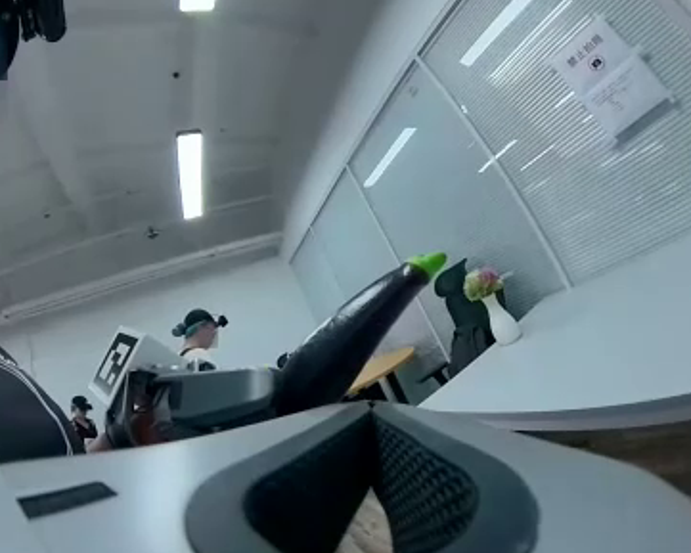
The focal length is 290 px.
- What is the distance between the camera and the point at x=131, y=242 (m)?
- 3.80 m
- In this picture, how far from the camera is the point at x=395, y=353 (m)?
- 2.51 m
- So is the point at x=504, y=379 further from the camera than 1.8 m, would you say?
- No
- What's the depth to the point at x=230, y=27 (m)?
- 2.05 m
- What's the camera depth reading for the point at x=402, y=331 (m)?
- 2.54 m
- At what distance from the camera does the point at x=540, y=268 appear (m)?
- 1.34 m
